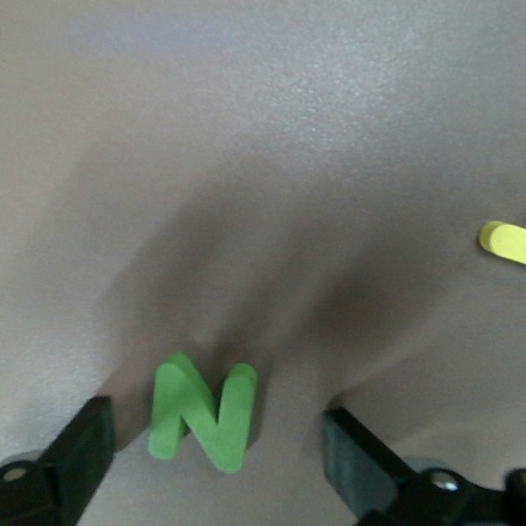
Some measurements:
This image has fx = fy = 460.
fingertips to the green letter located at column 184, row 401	3 centimeters
